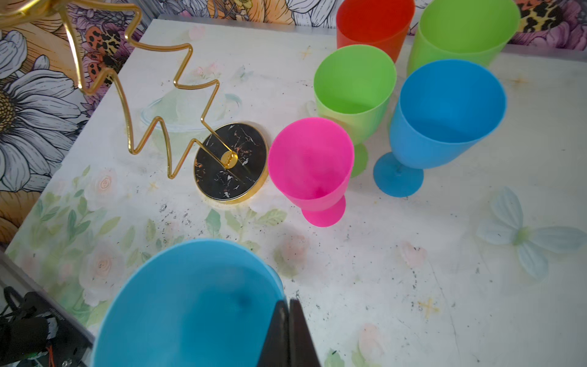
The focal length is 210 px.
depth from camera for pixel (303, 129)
218 millimetres, roughly.
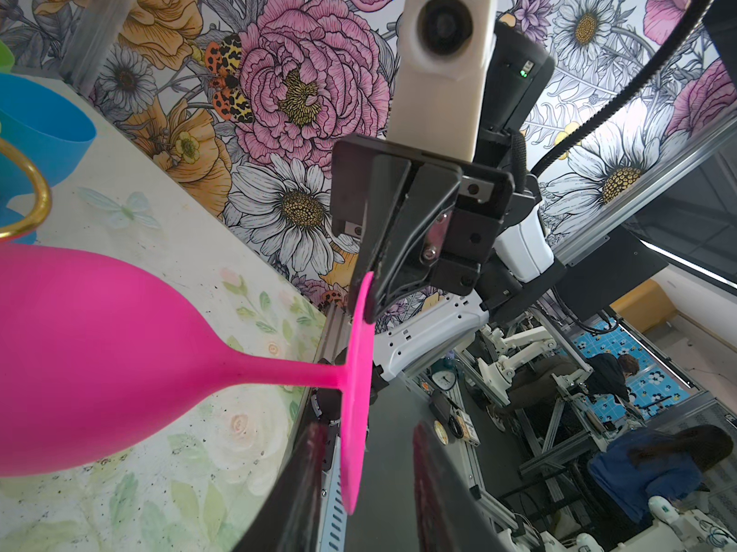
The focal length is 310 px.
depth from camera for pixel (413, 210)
138 millimetres, roughly.
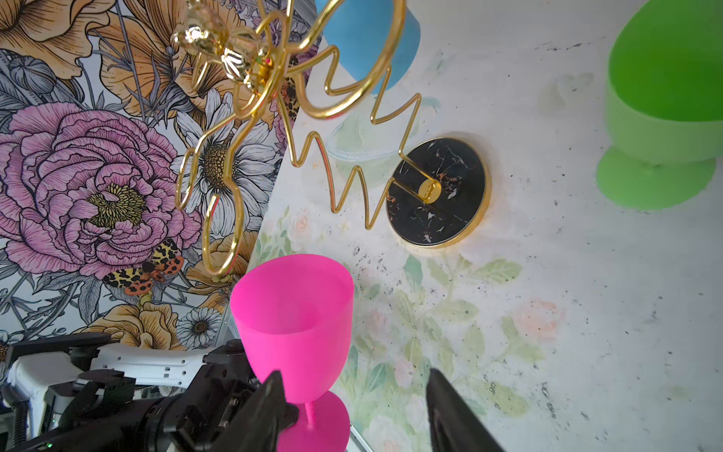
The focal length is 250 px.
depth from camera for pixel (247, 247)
778 millimetres, roughly.
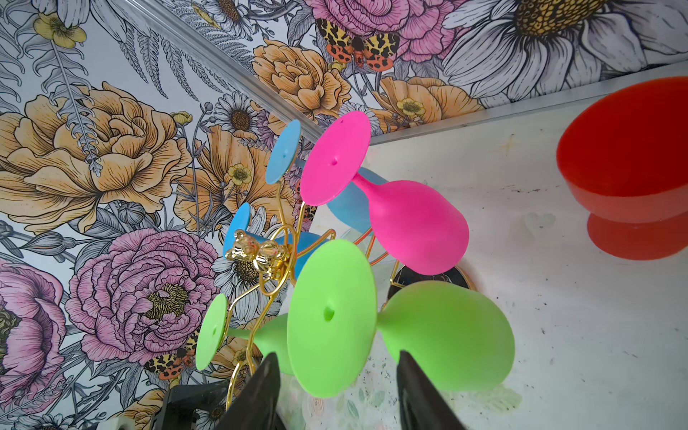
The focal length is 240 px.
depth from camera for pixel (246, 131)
703 millimetres, roughly.
